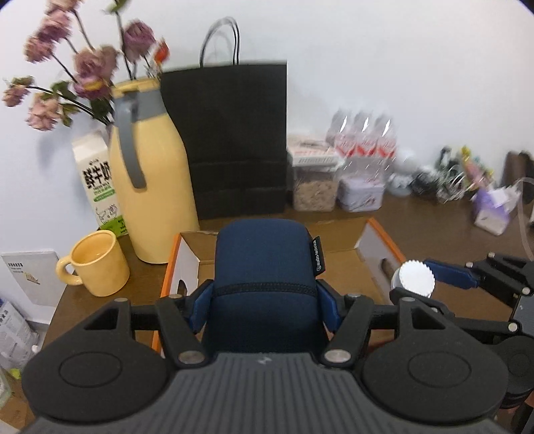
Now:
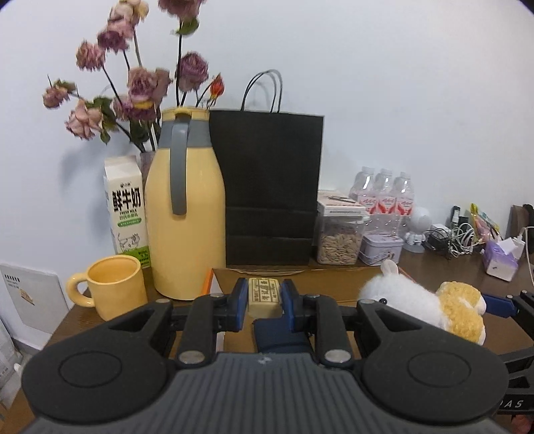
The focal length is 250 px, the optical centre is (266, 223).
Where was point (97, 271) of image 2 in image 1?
[78, 252]
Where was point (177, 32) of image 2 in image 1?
[112, 11]
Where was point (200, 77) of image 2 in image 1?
[147, 44]
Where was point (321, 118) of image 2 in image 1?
[284, 65]
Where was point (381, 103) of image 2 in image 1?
[358, 41]
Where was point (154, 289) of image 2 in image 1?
[135, 256]
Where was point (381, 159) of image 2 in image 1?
[360, 99]
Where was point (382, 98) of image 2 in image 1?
[359, 36]
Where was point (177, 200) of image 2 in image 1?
[134, 175]
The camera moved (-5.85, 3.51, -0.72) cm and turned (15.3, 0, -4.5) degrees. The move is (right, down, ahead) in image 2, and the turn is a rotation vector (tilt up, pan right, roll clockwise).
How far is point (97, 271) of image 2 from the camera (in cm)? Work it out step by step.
In image 1: (78, 252)
Lens distortion: too large to triangulate
Depth by eye ≈ 33.6 cm
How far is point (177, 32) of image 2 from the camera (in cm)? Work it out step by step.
In image 1: (112, 11)
Lens distortion: too large to triangulate
Depth by eye ≈ 27.1 cm
